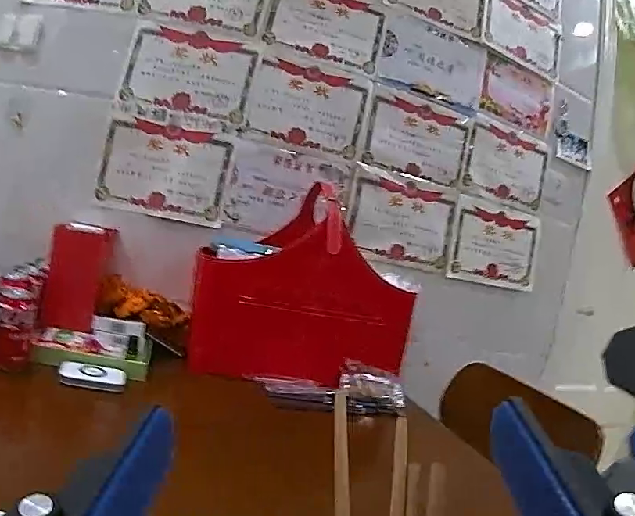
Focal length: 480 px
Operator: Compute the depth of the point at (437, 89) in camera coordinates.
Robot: ~1098mm
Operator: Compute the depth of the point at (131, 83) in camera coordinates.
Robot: ~908mm
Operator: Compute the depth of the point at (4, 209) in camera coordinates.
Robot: ~857mm
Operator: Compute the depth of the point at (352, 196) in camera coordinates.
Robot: ~1067mm
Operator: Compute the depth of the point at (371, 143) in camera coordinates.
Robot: ~1066mm
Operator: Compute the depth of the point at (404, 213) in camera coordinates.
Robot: ~1107mm
